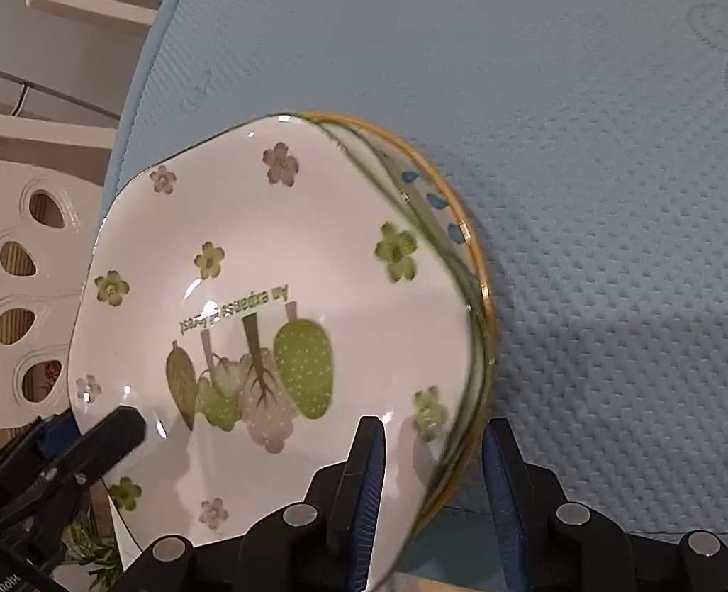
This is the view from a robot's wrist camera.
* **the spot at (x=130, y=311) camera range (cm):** 20.7
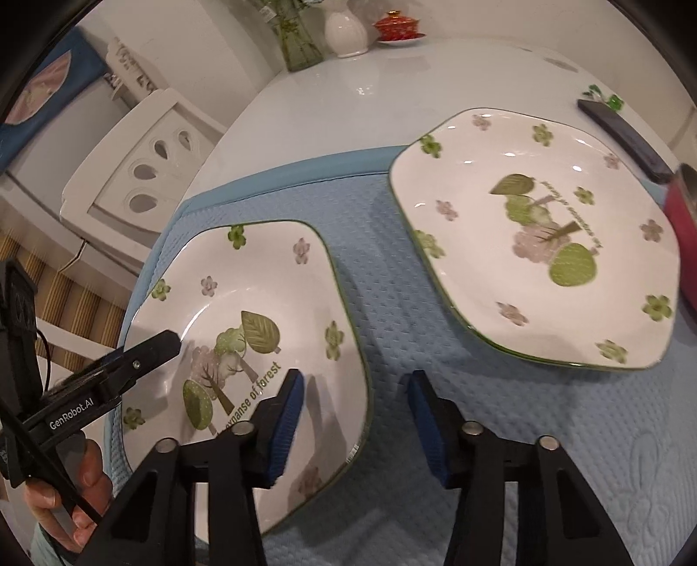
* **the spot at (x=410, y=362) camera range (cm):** 13.3
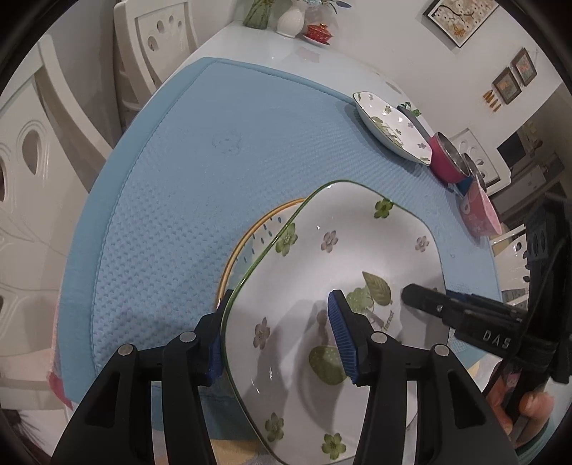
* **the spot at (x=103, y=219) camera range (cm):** 12.7
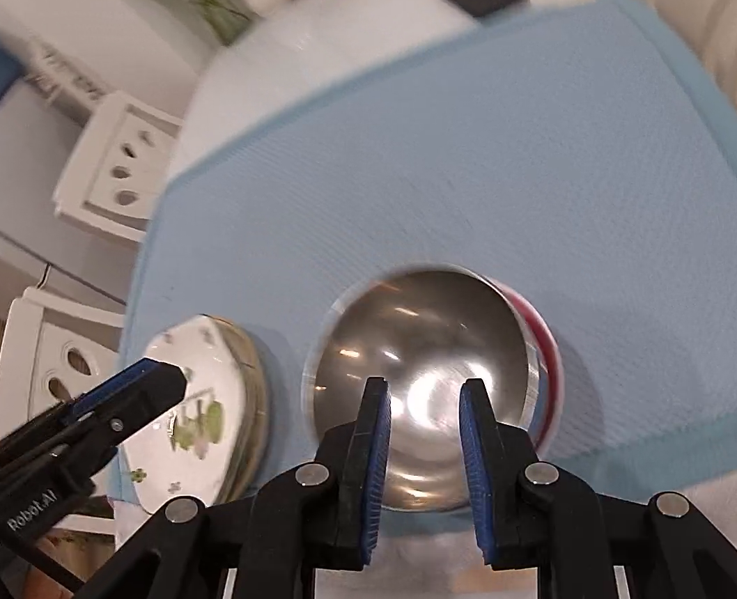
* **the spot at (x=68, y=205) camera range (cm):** 60.5
